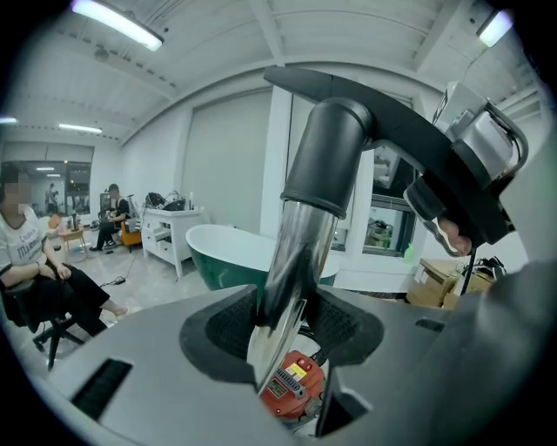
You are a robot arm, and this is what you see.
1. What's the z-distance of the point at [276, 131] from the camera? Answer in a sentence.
The point at [276, 131] sits 50.4 in from the camera.
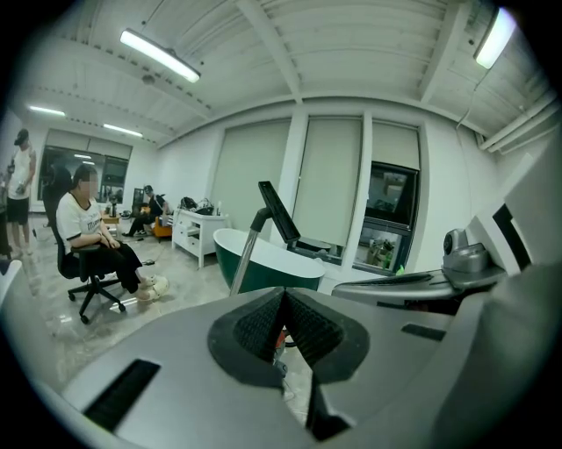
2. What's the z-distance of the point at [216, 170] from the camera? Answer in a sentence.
The point at [216, 170] sits 94.7 in from the camera.
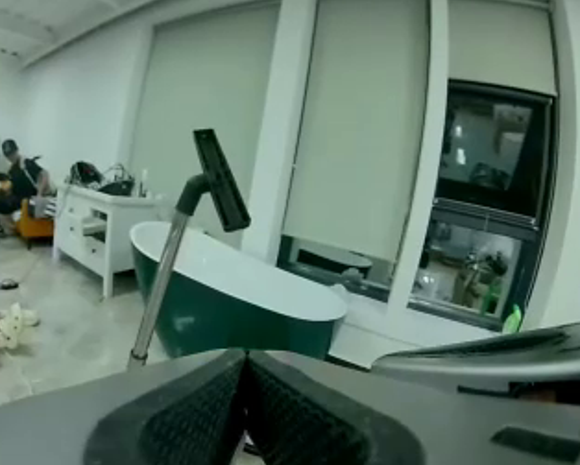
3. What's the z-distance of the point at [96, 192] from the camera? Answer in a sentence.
The point at [96, 192] sits 68.3 in from the camera.
